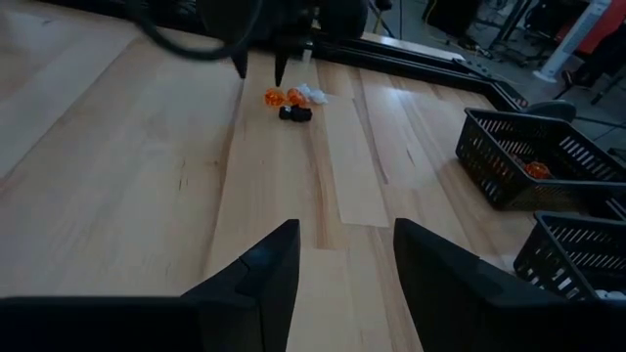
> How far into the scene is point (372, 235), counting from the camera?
Approximately 0.247m.
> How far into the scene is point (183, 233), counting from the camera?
Approximately 0.208m.
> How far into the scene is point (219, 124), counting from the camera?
Approximately 0.301m.
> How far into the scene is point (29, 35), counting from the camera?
Approximately 0.332m.
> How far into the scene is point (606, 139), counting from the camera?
Approximately 2.676m.
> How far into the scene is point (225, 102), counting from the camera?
Approximately 0.331m.
